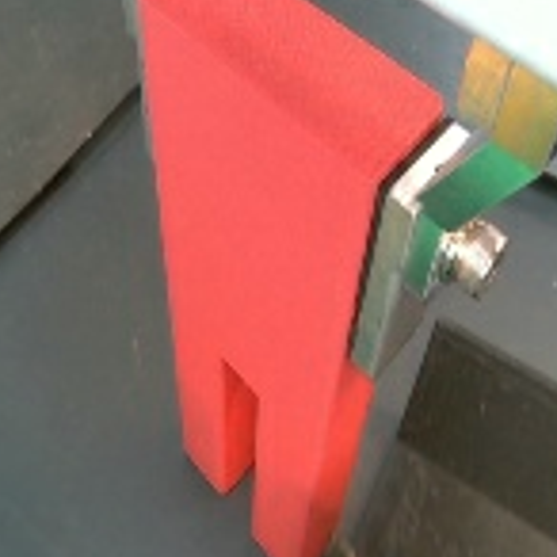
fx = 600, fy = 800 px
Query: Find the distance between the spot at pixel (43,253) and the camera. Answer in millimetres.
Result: approx. 298 millimetres
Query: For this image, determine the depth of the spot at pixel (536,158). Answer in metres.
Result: approx. 0.102 metres
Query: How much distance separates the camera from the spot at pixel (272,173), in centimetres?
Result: approx. 13.7 centimetres
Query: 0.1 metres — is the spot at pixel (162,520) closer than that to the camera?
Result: nope
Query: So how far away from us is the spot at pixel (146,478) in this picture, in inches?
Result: approx. 9.3 inches
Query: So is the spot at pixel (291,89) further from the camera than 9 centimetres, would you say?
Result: yep
